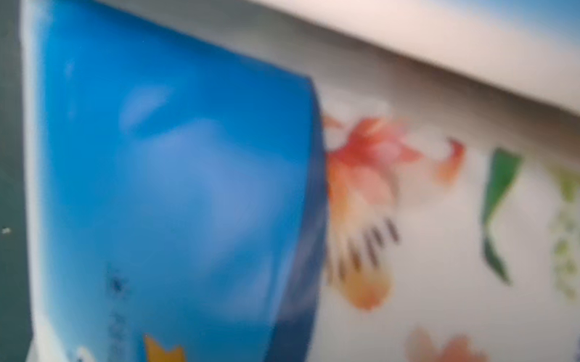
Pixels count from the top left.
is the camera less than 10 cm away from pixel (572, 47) yes
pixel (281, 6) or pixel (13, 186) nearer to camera pixel (281, 6)
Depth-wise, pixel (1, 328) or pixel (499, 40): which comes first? pixel (499, 40)
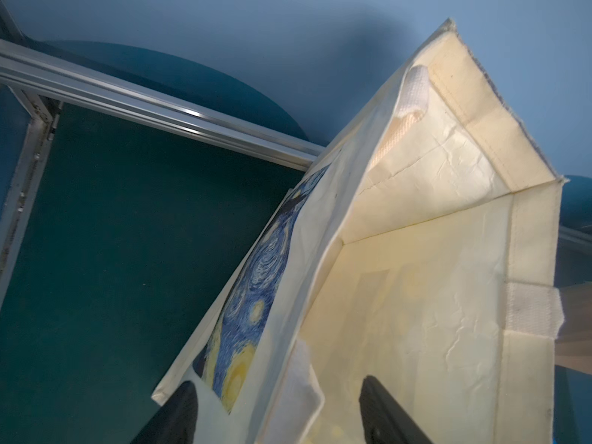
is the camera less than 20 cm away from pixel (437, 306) no
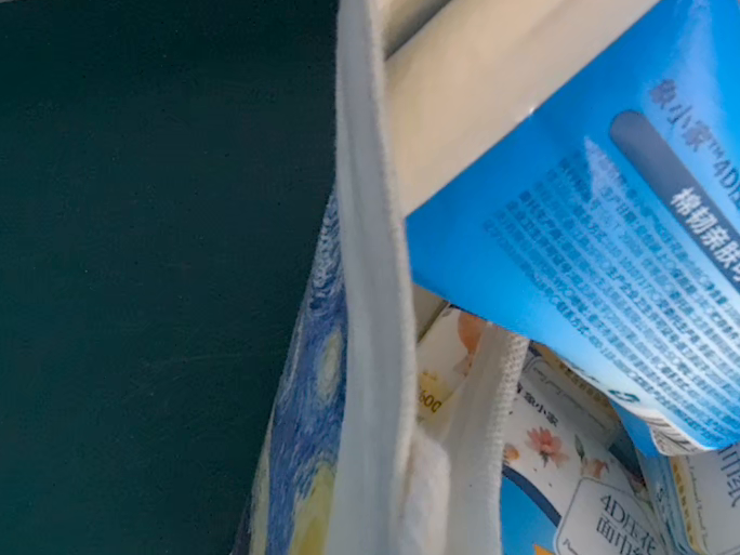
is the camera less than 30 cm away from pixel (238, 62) no
